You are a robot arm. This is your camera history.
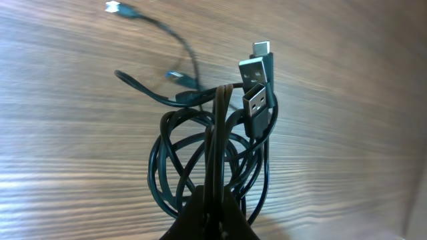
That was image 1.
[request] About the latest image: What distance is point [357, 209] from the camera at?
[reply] 526mm
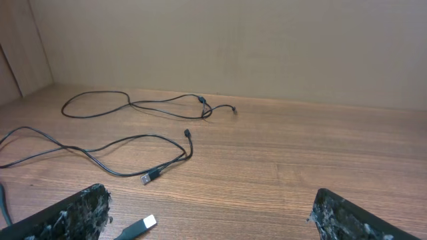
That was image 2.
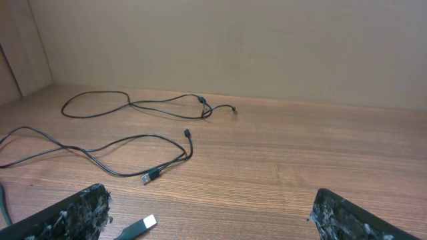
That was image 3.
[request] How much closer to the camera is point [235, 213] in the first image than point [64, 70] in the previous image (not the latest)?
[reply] 565mm
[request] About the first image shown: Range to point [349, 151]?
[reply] 456mm
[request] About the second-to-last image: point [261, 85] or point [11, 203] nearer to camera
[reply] Point [11, 203]
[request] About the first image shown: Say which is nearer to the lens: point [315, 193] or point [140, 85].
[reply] Point [140, 85]
